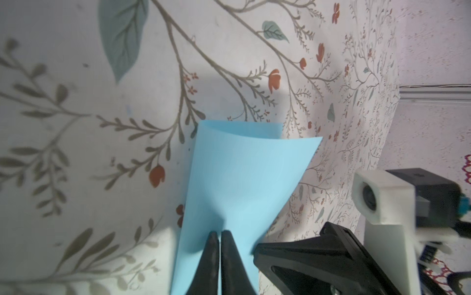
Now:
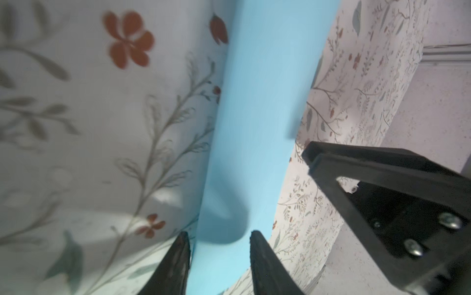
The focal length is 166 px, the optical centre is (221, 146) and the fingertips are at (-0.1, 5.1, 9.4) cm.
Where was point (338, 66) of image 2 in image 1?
[320, 147]
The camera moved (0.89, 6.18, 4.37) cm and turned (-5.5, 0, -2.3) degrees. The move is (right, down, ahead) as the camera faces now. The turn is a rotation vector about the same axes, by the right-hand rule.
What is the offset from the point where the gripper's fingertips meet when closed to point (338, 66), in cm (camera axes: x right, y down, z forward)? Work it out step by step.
Match in image 1: (320, 147)
Lens distortion: small
Corrected for the turn = (320, 147) rotated by (5.5, 0, 2.3) degrees = (320, 135)
Shift in y = 135 - 66 = 69 px
Pixels from centre = 135 - 146 = -11 px
Depth = (focal length · move down - pixels from centre · move ahead) / shift = (166 · 6.18 - (-11) · 4.37) / 69 = (1025.88 - (-48.07)) / 69 = 1073.95 / 69 = 15.6 cm
Right of the camera ≈ 11.1 cm
Down from the camera ≈ -7.2 cm
From the fingertips = (right, down, depth) - fingertips = (11.1, -7.2, 15.6) - (-0.1, 5.1, 9.4) = (11.2, -12.3, 6.2) cm
If I closed now, would that point be between the fingertips? no
